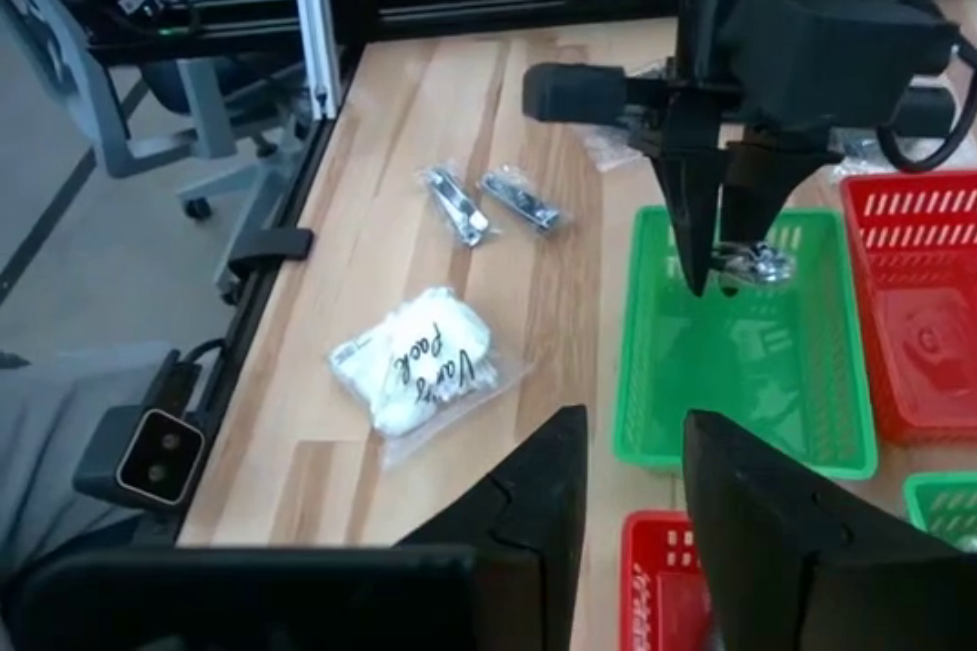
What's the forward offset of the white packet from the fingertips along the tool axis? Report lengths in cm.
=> 21.6 cm
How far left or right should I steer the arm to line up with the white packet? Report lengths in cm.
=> left by 10.3 cm
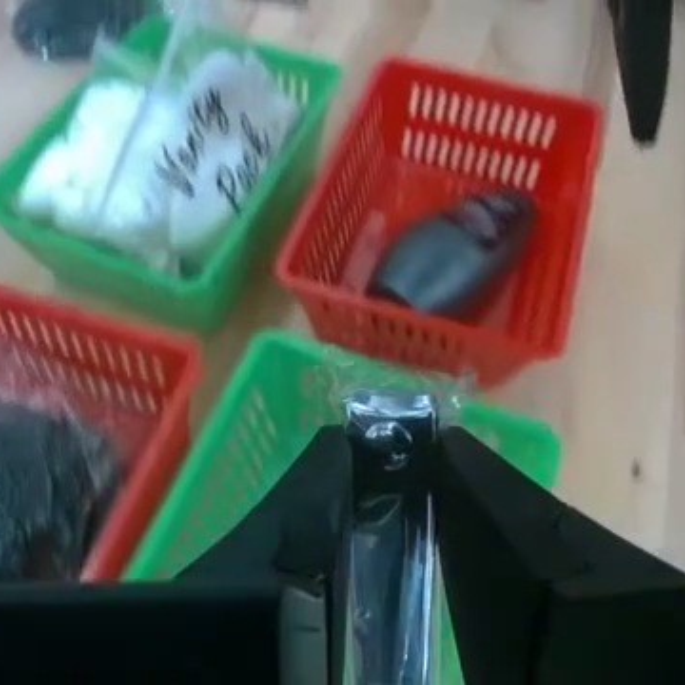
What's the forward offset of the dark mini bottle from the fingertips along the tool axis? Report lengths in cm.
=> 16.6 cm
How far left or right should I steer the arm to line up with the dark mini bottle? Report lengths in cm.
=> right by 3.5 cm
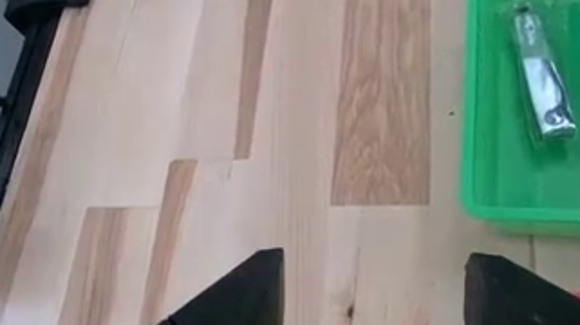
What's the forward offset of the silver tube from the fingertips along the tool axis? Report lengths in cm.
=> 17.0 cm
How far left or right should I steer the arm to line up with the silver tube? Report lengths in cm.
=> right by 9.1 cm
